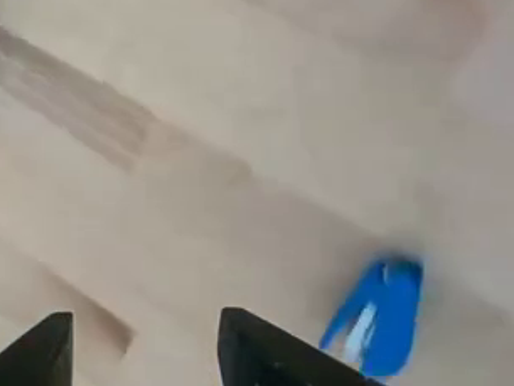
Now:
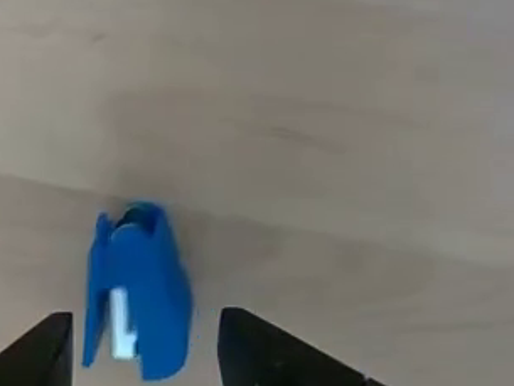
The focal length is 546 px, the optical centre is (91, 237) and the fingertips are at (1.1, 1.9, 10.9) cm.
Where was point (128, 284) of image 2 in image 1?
[379, 306]
